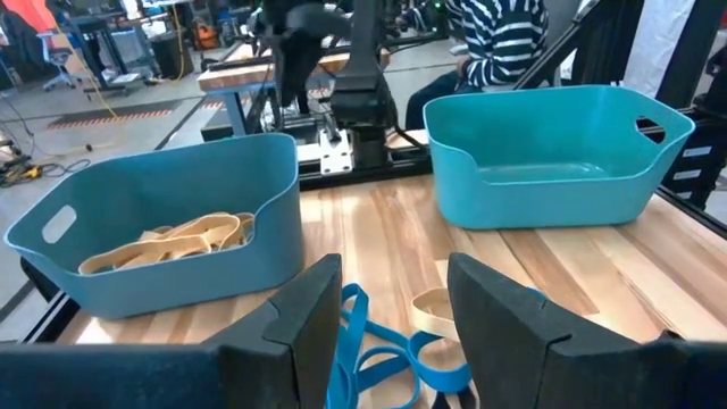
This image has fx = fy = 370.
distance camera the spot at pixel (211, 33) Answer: It's about 5.007 meters away.
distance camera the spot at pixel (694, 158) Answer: It's about 0.606 meters away.
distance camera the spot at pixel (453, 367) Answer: It's about 0.307 meters away.
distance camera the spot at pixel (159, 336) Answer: It's about 0.368 meters away.
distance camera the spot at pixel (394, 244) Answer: It's about 0.454 meters away.
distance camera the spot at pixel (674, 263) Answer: It's about 0.378 meters away.
